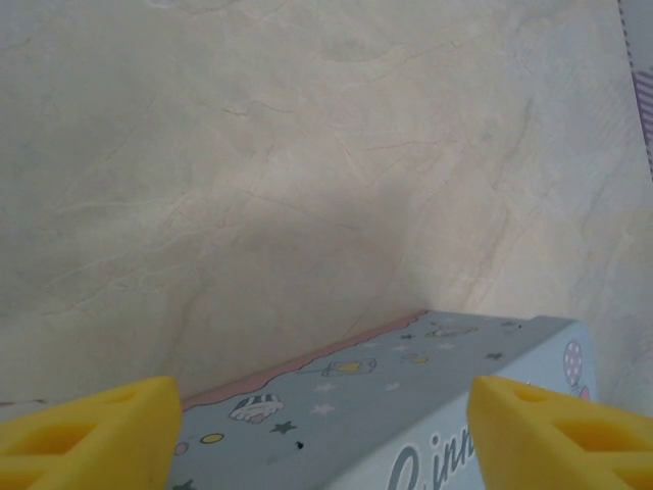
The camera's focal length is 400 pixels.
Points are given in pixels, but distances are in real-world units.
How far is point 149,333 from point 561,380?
Best guess: 0.153 m.
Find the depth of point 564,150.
Looks like 0.332 m.
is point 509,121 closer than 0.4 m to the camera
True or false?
true
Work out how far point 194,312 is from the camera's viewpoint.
That's 0.145 m.
